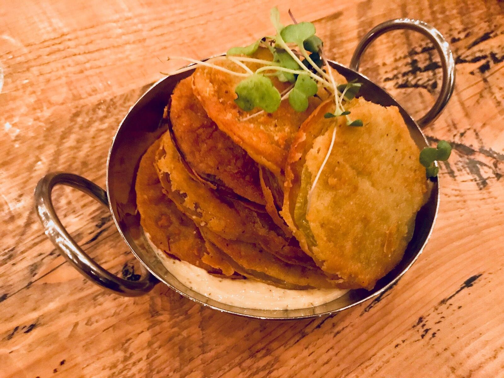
### How far off is the fried green tomato slice at pixel (355,191) from whoever took this picture?
(1) 21 cm
(2) 7 cm
(3) 36 cm
(4) 12 cm
1

### How far off is the microgreen sprout at pixel (283,67) from whoever took this picture?
(1) 43 cm
(2) 11 cm
(3) 83 cm
(4) 22 cm
4

### How far off is the bowl handle at pixel (71,244) from whoever took this picture?
(1) 34 cm
(2) 8 cm
(3) 21 cm
(4) 13 cm
3

### How far off is the spot at (208,293) from whoever took this picture?
(1) 98 cm
(2) 25 cm
(3) 49 cm
2

### How far off is the stack of fried tomato slice at pixel (273,189) from whoever took this picture?
(1) 21 cm
(2) 43 cm
(3) 10 cm
(4) 5 cm
1

### How far off is the spot at (283,262) from whoever took this picture?
(1) 51 cm
(2) 111 cm
(3) 24 cm
3

### What's the spatial distance between the bowl handle at pixel (71,244) and the microgreen sprout at pixel (283,67)?
(1) 12 cm
(2) 38 cm
(3) 21 cm
(4) 70 cm
1

### Is it the case that the white dipping sauce at pixel (244,289) is closer to the camera than the spot at (354,196)?
(1) Yes
(2) No
2

